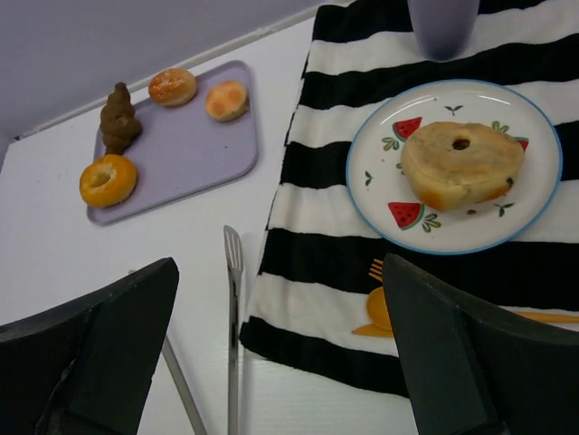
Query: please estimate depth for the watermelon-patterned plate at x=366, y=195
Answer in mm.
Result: 391
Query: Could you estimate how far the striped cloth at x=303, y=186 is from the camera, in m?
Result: 0.426
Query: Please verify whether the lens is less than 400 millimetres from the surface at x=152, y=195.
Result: no
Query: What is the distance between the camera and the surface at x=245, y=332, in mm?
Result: 374
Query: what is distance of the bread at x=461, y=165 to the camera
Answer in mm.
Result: 320
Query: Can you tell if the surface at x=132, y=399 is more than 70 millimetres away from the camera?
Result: yes
